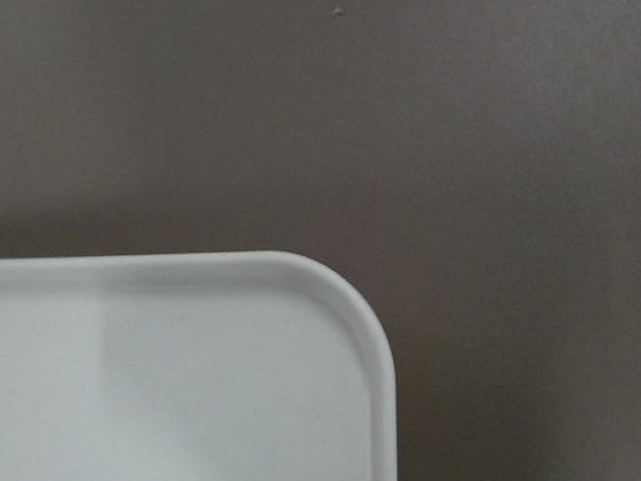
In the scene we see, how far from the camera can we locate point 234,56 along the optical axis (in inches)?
8.67

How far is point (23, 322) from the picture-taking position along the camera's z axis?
7.62 inches

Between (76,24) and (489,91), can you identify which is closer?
(489,91)

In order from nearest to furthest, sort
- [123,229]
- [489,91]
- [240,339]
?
[240,339] < [489,91] < [123,229]

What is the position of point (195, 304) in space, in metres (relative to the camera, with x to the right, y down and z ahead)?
(-0.039, 0.020, 0.184)

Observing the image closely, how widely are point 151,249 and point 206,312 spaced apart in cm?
5.2

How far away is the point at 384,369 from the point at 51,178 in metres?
0.15

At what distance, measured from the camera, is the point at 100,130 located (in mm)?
230

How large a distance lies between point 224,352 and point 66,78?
13.3 centimetres

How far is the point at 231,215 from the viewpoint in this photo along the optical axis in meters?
0.22

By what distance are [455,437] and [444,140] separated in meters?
0.10

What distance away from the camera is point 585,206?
19.1cm

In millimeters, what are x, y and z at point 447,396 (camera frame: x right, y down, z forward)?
(44, 53, 195)

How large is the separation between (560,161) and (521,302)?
0.05 metres

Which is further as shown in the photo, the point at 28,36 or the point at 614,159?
the point at 28,36

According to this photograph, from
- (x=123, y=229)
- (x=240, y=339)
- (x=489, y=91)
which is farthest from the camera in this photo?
(x=123, y=229)

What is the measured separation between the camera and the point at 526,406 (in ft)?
0.62

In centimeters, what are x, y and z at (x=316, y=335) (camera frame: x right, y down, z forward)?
(-0.1, 2.9, 17.5)

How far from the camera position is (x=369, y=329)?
169 mm

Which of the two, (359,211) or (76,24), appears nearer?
(359,211)

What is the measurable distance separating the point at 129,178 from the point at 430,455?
5.94 inches

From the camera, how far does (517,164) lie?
19.6cm

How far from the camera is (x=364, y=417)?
170mm
